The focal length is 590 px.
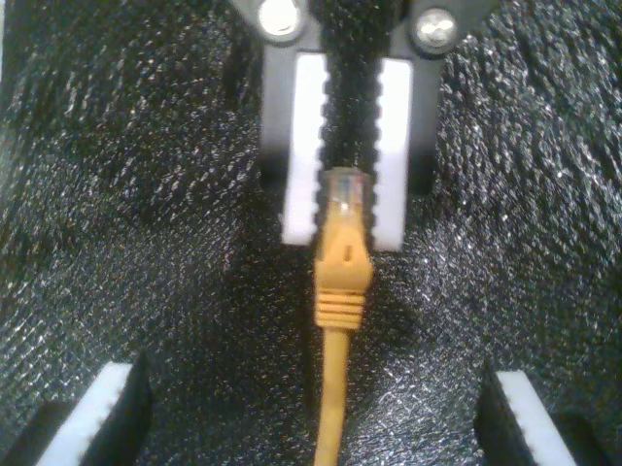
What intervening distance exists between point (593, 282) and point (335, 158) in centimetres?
19.6

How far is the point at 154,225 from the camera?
42.1 cm

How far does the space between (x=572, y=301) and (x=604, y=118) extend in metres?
0.13

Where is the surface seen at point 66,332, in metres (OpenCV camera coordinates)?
(-0.174, 0.070, 0.413)

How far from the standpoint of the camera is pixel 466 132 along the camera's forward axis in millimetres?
426

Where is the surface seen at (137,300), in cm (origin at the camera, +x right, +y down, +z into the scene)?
(-12.5, 4.8, 41.3)

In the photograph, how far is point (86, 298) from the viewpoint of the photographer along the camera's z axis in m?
0.41

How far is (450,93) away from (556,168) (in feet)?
0.30

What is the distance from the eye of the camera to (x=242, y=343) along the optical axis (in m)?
0.41

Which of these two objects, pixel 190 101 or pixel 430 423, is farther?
pixel 190 101

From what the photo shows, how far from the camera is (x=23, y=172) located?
43.1 cm

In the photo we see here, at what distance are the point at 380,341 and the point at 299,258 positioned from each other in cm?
7.9

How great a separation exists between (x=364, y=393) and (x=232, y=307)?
4.22 inches

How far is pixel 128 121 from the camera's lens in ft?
1.42

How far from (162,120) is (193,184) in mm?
54

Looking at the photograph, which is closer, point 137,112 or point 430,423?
point 430,423

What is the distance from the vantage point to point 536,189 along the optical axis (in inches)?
16.51

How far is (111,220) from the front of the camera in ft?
1.39

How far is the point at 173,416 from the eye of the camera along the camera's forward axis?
0.40 m

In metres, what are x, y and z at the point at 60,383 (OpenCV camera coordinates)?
(-0.176, 0.105, 0.407)
